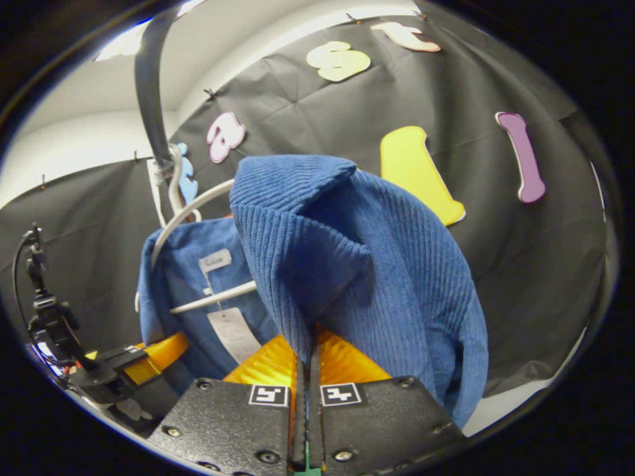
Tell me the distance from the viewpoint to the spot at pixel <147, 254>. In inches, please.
It's roughly 7.5 inches from the lens.
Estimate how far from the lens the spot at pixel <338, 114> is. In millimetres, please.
It's about 530 millimetres away.
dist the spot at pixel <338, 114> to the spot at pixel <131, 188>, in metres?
Looks like 1.070 metres.
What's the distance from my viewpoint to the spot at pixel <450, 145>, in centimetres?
Depth: 41.3 centimetres.
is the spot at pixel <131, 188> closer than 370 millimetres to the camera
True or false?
False
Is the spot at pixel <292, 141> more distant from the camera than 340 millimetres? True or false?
True
